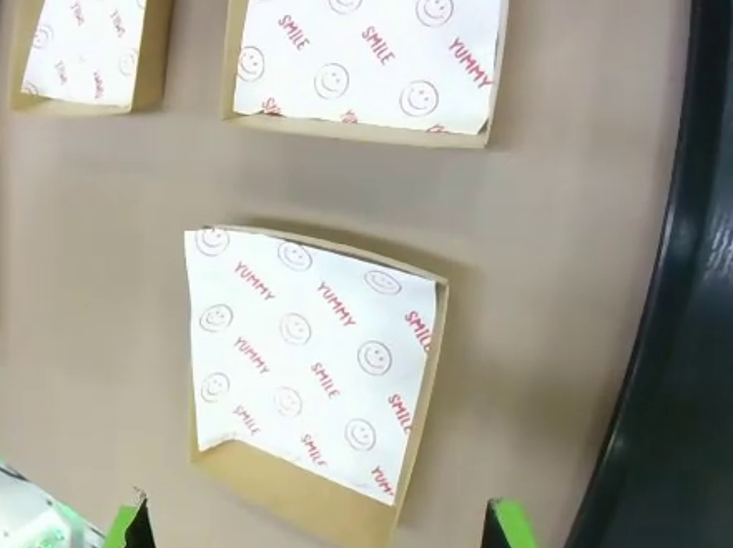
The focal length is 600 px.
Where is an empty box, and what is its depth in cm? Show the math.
Pixel: (313, 377)
Opposite edges: (189, 361), (426, 414)
Apparent span = sqrt((426 - 189)**2 + (414 - 361)**2) = 243 px
True span ~ 12.8 cm
Distance = focal length * true span / apparent span = 600 * 12.8 / 243 = 31.6 cm
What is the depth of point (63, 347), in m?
0.431
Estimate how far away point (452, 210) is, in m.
0.261
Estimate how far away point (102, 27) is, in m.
0.339
